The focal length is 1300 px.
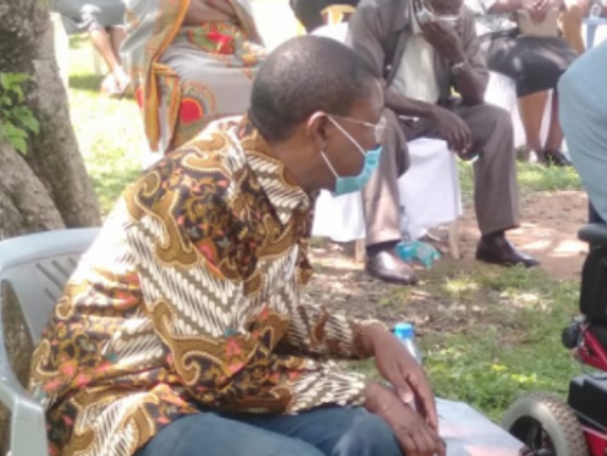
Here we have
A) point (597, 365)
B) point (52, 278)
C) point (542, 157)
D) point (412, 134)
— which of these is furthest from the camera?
point (542, 157)

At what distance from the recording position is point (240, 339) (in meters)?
2.56

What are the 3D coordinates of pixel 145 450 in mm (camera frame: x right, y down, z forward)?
(-303, 426, 2495)

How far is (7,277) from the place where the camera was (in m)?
2.95

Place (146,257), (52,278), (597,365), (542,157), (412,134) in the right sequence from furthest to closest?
(542,157), (412,134), (597,365), (52,278), (146,257)

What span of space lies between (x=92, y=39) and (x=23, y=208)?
8265 millimetres

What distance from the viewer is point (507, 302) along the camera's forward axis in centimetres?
609

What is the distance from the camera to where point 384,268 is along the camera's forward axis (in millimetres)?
6337

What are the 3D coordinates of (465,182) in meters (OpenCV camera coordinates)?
(1.05, -0.29, 8.47)

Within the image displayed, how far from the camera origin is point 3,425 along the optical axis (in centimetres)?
371

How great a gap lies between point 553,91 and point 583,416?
5661 mm

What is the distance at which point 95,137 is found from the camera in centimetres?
998

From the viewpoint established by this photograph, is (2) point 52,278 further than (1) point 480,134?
No

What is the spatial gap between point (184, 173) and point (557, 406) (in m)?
1.60

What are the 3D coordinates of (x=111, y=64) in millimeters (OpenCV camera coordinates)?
(-1716, -1465, 11631)

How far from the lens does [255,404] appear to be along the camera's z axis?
8.70 feet

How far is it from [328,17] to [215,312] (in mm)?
5667

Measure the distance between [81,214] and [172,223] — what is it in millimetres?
1622

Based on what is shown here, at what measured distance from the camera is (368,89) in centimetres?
272

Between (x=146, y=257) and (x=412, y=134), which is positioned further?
(x=412, y=134)

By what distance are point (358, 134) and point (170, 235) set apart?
462mm

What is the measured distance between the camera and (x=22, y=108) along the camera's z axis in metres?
3.88

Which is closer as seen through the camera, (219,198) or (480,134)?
(219,198)
